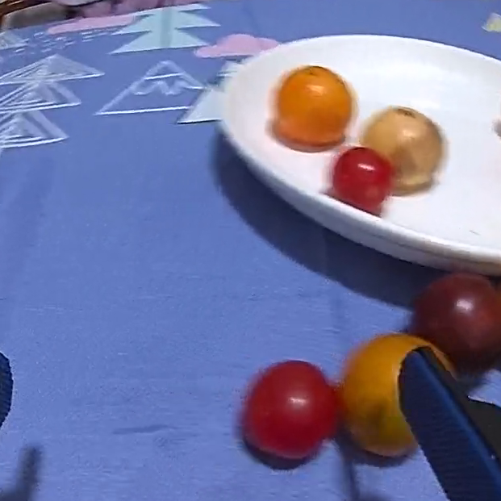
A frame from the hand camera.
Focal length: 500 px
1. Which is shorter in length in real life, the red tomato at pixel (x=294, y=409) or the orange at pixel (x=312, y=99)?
The red tomato
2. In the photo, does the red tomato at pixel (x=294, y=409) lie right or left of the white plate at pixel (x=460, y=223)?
Left
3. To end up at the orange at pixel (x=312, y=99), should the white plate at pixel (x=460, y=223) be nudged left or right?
Left
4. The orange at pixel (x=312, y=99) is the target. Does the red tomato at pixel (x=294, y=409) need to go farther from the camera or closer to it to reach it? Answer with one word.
Farther
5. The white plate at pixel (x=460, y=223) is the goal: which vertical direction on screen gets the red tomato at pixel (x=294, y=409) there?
Up
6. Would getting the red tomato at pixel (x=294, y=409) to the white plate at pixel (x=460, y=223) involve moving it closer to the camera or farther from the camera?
Farther
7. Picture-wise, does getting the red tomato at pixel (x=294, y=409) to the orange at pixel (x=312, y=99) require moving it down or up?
Up
